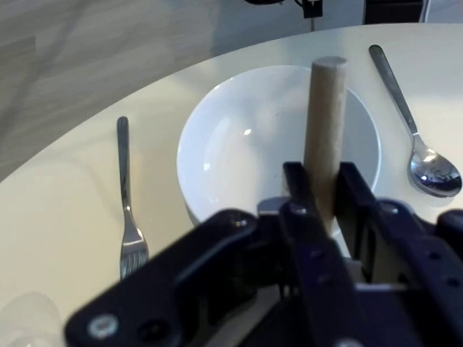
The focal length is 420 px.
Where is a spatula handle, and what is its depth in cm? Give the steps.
Pixel: (326, 115)
Endpoints: (304, 142), (342, 145)
Span in the image = √((342 - 304)² + (145 - 142)²) = 38 px
True span ≈ 1.4 cm
Distance = focal length × true span / span in the image = 420 × 1.4 / 38 = 15.5 cm
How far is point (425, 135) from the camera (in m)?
0.406
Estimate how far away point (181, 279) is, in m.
0.096
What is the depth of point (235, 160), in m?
0.411
